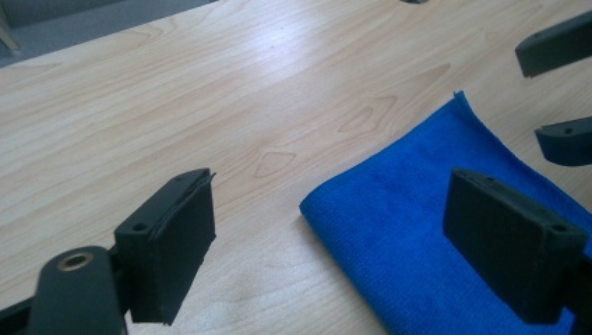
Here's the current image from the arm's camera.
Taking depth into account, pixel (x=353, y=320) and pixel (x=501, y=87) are 9.1 inches apart.
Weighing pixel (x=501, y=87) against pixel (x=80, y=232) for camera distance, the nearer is pixel (x=80, y=232).
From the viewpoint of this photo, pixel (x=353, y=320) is 6.0 inches away.
